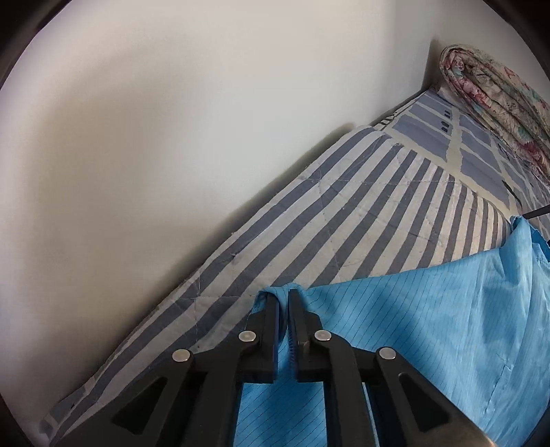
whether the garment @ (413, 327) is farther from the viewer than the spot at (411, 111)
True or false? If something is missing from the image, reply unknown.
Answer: False
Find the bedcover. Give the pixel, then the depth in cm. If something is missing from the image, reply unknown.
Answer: (344, 224), 17.6 centimetres
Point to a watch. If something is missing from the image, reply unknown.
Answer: unknown
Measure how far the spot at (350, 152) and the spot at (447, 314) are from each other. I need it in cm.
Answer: Approximately 19.7 centimetres
